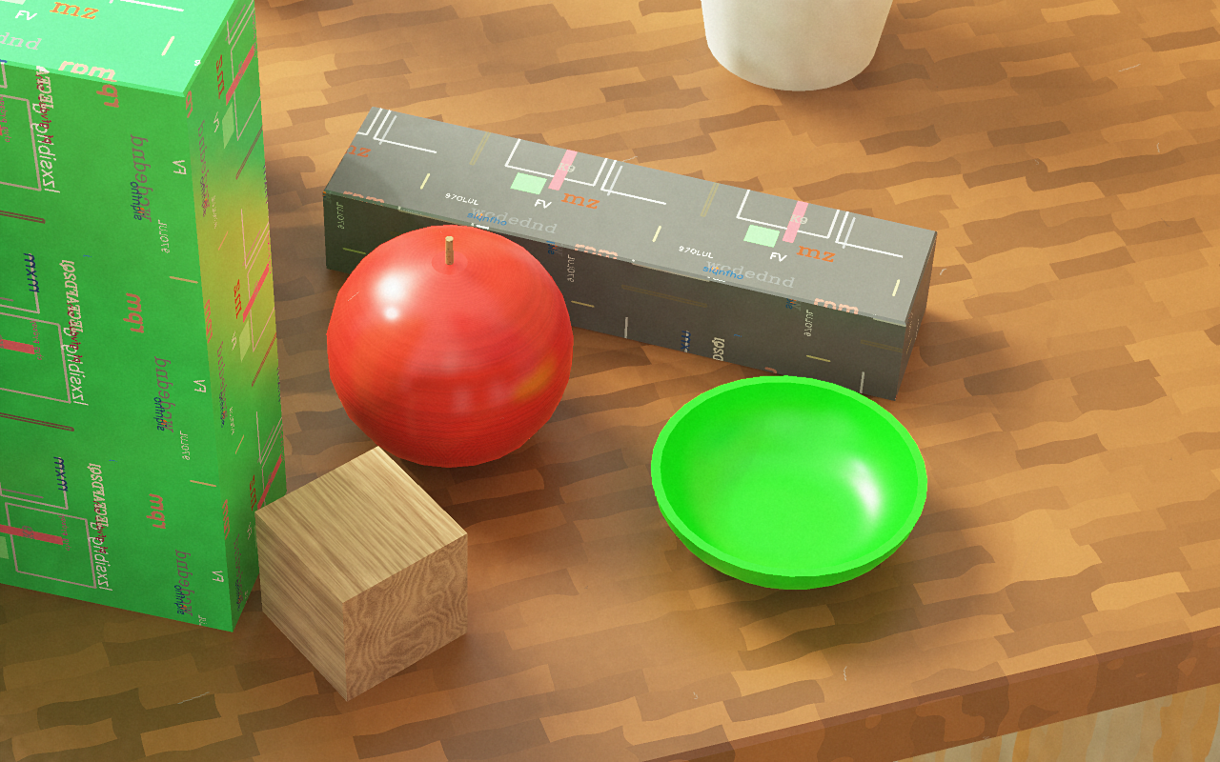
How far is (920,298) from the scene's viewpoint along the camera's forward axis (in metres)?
0.990

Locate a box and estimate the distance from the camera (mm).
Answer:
[651,249], 984 mm

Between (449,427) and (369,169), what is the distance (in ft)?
0.433

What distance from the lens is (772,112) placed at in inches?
43.19

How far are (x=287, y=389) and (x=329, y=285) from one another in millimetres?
53

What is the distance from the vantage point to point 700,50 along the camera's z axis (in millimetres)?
1123

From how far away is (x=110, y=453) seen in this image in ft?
2.821

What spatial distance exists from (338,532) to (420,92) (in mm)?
272

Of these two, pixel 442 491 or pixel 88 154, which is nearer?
pixel 88 154

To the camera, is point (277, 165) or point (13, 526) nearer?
point (13, 526)

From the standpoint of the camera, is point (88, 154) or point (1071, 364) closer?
point (88, 154)

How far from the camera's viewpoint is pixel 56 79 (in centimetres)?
76.1

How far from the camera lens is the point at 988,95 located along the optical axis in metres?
1.109

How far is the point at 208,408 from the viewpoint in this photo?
2.741 feet

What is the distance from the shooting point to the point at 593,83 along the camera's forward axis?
3.629 ft

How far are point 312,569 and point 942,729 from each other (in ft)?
0.674

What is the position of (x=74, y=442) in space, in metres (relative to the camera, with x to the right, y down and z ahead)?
(-0.159, 0.018, 0.860)

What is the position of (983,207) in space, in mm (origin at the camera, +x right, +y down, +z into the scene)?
(137, -64, 1062)
